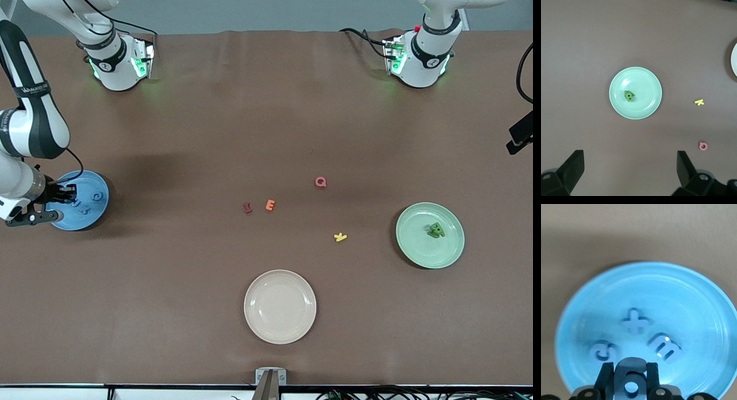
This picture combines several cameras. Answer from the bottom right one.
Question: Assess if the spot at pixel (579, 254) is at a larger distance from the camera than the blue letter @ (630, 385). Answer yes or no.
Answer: Yes

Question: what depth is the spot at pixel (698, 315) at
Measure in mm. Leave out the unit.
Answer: 245

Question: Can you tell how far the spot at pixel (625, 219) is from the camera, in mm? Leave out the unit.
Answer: 219

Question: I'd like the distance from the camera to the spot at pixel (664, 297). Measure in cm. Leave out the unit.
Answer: 23.9

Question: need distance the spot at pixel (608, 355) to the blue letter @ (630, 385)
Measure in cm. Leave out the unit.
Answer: 10.3

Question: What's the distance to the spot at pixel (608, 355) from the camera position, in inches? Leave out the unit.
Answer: 10.2

